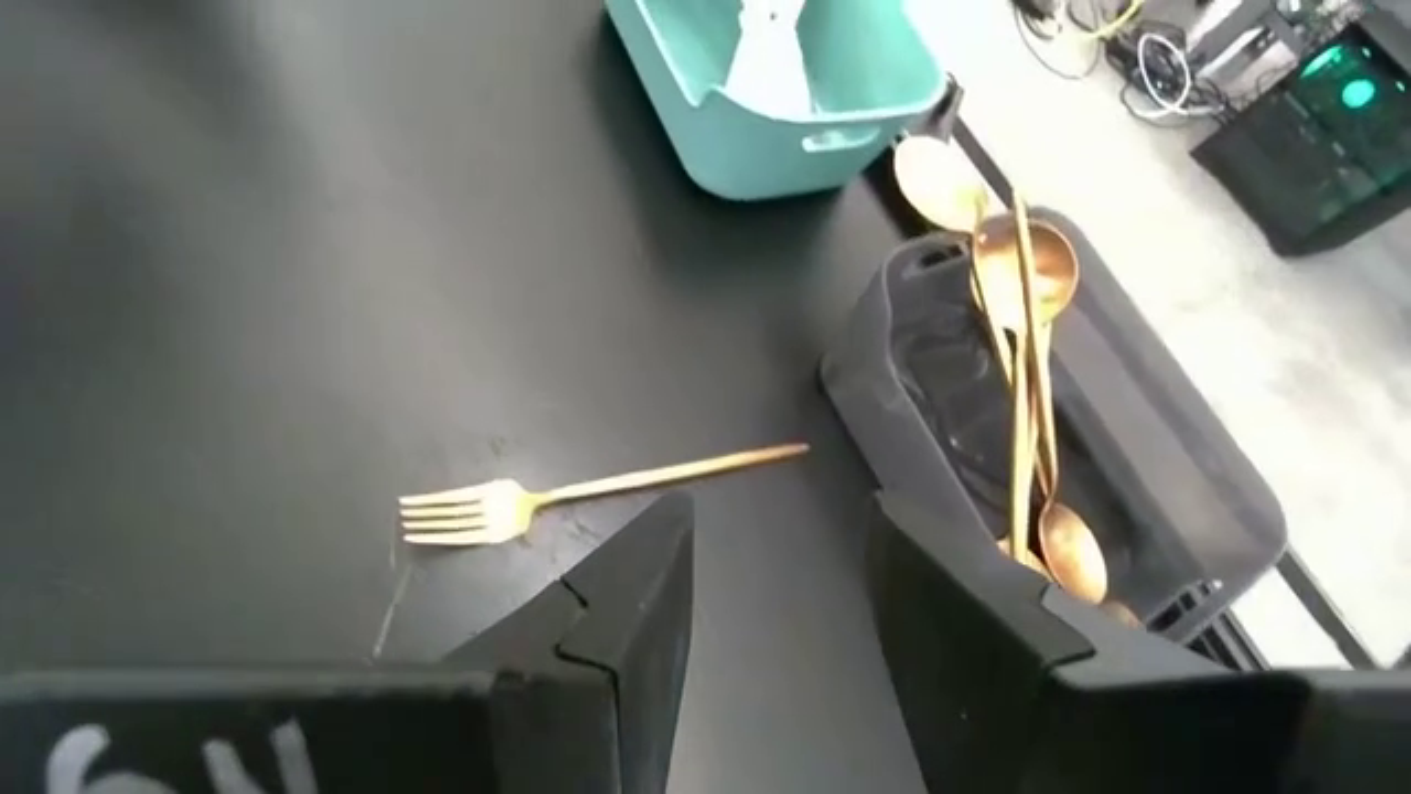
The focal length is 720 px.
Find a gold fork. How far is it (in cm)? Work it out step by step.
Pixel: (578, 486)
Edges: (405, 529), (799, 455)
Size in the image = √((799 − 405)² + (529 − 455)²) = 401 px
Actual size ≈ 17.9 cm
Depth = focal length × actual size / size in the image = 720 × 17.9 / 401 = 32.1 cm
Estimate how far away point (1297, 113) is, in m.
2.111
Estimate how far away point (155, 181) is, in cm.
30.4
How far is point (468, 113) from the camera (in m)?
0.375
